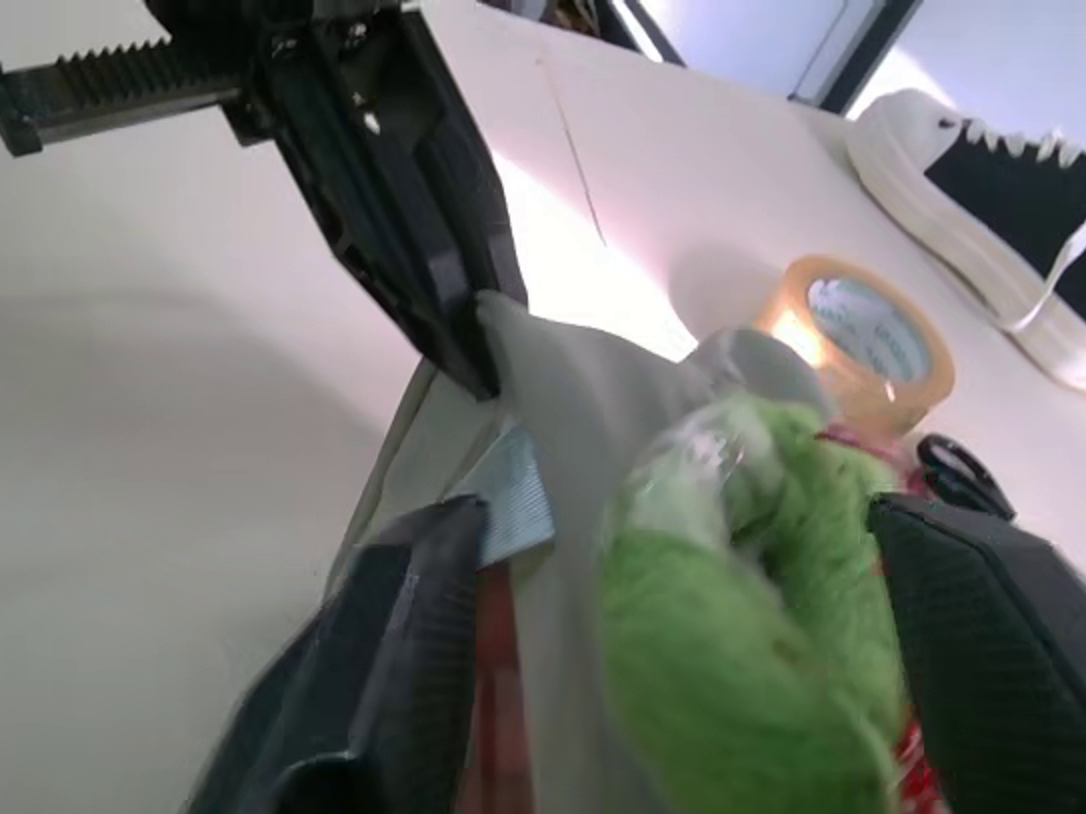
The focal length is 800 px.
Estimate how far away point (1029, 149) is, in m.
0.538
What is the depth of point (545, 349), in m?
0.134
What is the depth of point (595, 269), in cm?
40.3
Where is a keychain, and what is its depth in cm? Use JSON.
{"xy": [963, 477], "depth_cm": 42.4}
